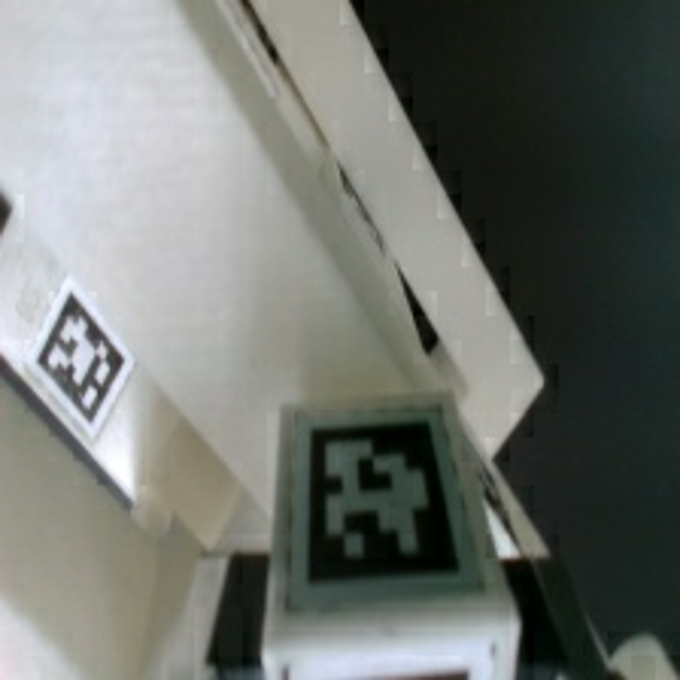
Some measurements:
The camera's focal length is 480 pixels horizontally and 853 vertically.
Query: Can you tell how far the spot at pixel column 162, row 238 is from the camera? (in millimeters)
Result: about 81 mm
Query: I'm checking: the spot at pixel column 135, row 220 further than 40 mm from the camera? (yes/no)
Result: yes
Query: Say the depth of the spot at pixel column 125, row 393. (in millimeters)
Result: about 168 mm
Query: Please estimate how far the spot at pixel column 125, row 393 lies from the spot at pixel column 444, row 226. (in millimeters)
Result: about 114 mm
